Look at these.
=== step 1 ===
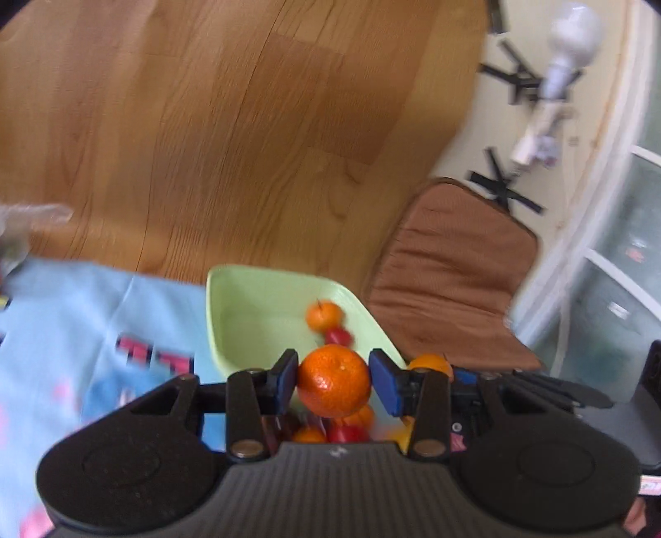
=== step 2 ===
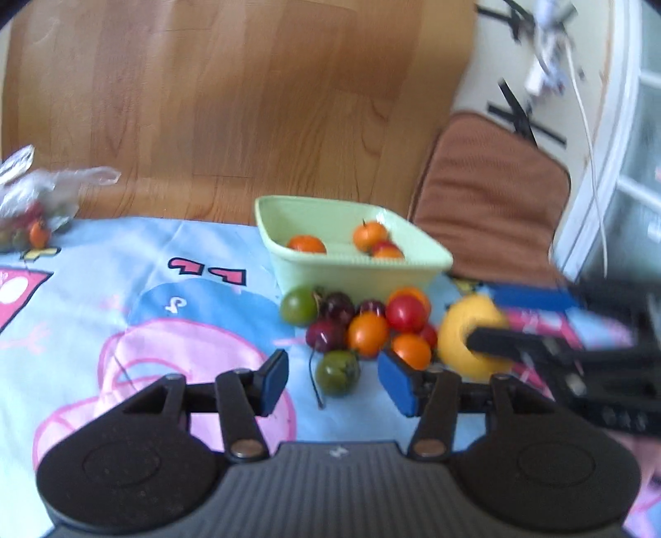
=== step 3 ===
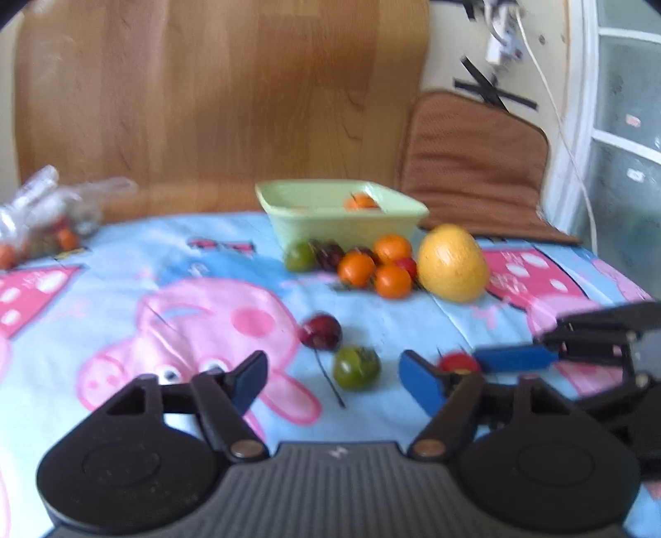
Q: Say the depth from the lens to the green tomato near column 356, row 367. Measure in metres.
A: 0.161 m
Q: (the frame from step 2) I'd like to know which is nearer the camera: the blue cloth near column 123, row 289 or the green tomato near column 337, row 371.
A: The green tomato
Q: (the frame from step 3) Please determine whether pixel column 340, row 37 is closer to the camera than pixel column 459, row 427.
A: No
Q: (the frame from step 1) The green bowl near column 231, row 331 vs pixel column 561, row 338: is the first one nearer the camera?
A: Yes
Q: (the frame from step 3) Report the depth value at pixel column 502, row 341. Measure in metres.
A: 0.214 m
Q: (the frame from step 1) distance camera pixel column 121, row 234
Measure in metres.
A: 0.330 m
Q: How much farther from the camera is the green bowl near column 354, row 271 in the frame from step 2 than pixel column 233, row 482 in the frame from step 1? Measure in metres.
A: 0.187 m
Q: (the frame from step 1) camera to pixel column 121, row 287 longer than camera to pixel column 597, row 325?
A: No
